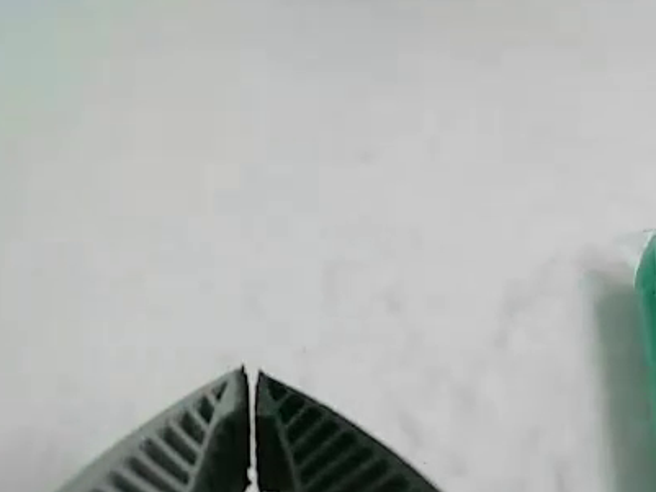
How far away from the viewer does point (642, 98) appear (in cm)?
35.9

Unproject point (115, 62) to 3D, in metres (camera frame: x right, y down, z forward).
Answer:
(-0.119, -0.102, 0.408)

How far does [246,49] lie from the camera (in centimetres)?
41.0

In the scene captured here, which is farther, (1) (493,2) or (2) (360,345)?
(1) (493,2)

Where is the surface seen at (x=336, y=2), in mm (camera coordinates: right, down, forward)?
(5, -144, 438)

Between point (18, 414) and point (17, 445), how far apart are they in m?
0.012

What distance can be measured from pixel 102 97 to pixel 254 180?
0.361ft

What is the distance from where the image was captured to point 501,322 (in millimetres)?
276

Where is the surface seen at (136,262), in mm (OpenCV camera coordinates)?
(-80, 7, 304)

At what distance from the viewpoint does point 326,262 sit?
30.0 cm

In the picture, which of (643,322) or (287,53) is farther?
(287,53)

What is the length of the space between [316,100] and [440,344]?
158 millimetres

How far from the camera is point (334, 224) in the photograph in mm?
314

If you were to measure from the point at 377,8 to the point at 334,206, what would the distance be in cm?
16.5

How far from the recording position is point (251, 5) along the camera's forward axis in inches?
17.43

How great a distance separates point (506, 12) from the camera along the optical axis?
421 mm

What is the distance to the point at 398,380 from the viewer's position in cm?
26.1

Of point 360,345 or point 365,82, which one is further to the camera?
point 365,82

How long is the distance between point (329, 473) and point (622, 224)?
9.34 inches

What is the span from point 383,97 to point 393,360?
15.8cm

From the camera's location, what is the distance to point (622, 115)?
1.157ft
